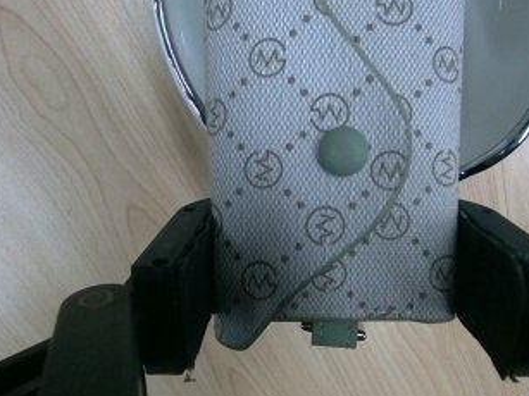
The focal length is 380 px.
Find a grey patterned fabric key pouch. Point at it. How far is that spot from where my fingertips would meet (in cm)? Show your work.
Where the fingertips would meet: pixel (328, 221), depth ~ 11.2 cm
Grey patterned fabric key pouch: pixel (335, 157), depth ~ 7.9 cm
Forward = object depth - fingertip depth = 7.9 - 11.2 = -3.3 cm
Right of the fingertips ~ -0.1 cm
Down from the fingertips ~ -1.5 cm
Total distance = sqrt(forward**2 + right**2 + down**2) = sqrt((-3.3)**2 + (-0.1)**2 + (-1.5)**2) = 3.6 cm
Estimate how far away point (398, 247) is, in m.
0.083
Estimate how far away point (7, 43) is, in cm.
15.7
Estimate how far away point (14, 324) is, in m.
0.185
